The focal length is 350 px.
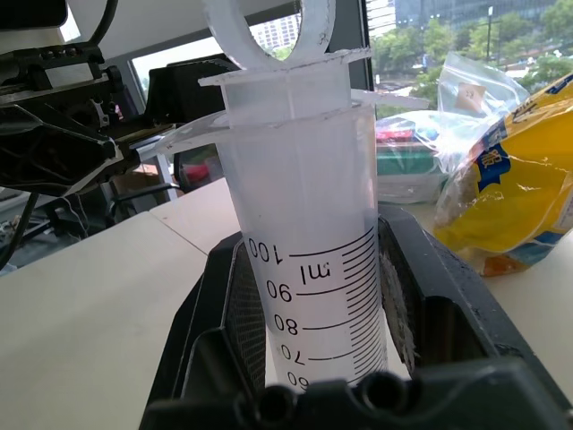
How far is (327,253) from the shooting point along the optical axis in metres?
0.076

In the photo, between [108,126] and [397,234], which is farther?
[108,126]

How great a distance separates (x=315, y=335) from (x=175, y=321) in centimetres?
3.5

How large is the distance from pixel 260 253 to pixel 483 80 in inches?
14.77

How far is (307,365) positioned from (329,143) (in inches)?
2.19

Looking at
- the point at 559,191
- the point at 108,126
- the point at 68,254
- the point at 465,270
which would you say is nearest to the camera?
the point at 465,270

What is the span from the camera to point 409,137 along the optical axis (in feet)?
1.299

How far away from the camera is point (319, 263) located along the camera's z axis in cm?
7.7

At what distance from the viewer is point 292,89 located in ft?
0.218

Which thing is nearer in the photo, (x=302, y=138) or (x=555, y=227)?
(x=302, y=138)

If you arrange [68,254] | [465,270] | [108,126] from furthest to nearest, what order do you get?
[68,254], [108,126], [465,270]

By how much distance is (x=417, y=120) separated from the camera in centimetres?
40.6

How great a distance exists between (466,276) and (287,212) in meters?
0.036

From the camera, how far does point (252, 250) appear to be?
3.28 inches

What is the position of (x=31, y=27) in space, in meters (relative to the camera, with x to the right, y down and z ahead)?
(-0.100, -0.074, 0.139)

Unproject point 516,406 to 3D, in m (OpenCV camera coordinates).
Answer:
(0.033, 0.027, 0.050)

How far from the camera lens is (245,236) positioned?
0.083 meters

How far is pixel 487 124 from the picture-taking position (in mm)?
360

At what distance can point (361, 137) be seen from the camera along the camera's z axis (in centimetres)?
7.2

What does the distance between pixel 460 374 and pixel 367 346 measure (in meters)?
0.036

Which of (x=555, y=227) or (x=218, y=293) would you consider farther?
(x=555, y=227)

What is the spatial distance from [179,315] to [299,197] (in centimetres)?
3.3

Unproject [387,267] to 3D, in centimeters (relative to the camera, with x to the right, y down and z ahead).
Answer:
(2.4, 1.2, 8.1)
